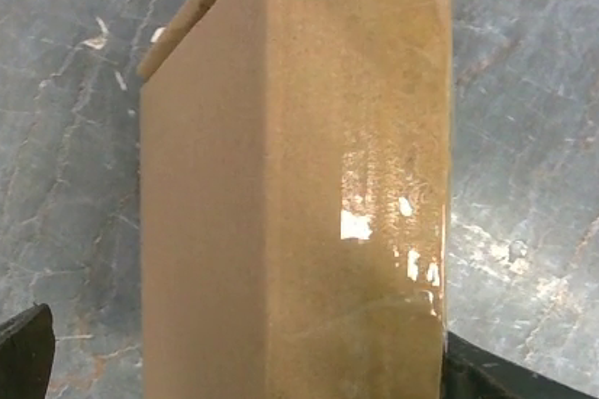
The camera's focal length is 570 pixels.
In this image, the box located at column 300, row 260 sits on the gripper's right.
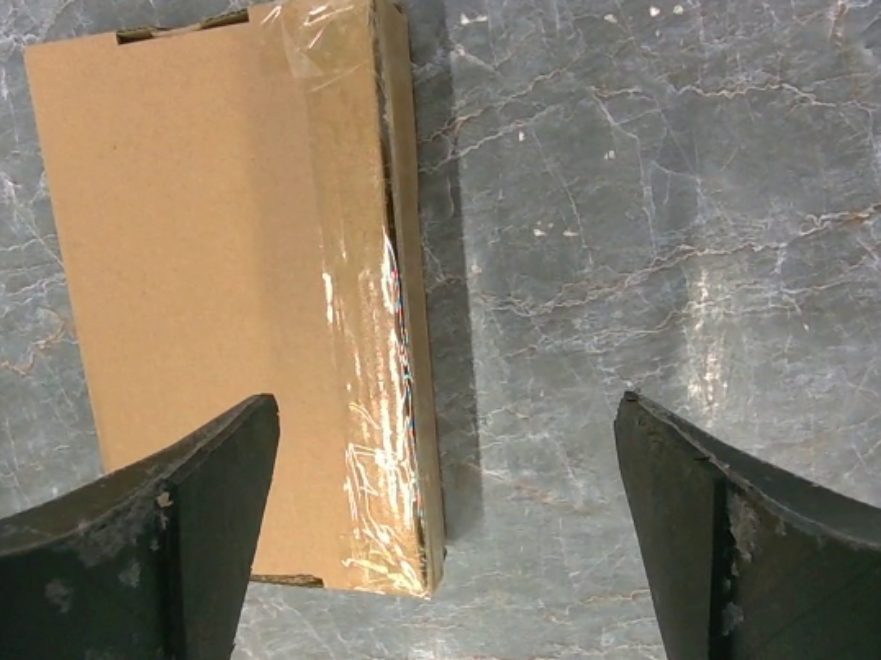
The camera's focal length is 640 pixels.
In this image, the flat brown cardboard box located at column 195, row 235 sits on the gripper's left.
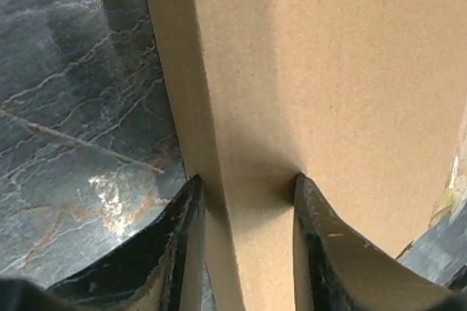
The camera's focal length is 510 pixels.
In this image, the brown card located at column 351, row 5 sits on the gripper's right.
